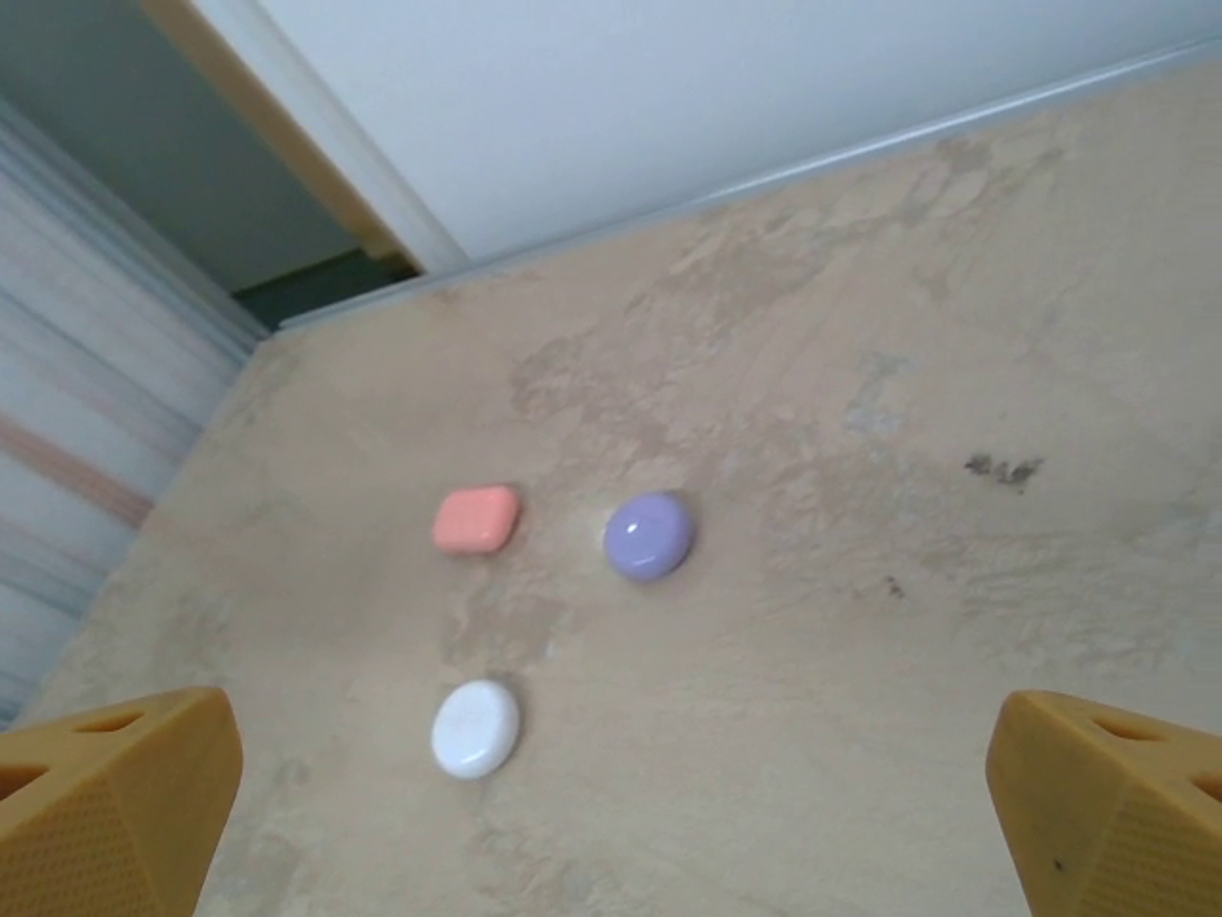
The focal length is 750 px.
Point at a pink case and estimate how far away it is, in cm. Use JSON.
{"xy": [478, 516], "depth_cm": 47.7}
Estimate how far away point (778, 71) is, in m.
0.59
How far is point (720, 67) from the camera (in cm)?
59.9
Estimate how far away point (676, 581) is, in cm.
39.5
